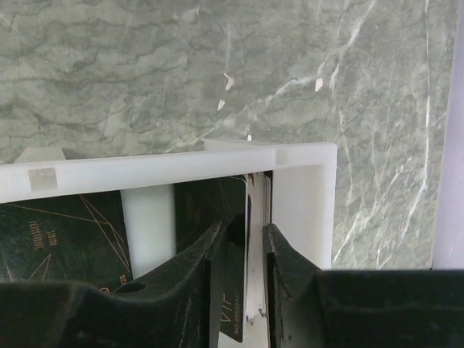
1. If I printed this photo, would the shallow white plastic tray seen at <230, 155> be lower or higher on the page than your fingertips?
higher
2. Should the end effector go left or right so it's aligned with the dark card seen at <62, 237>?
left
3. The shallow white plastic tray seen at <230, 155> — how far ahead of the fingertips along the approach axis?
0.006 metres
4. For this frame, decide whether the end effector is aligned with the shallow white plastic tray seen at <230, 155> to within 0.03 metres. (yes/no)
no
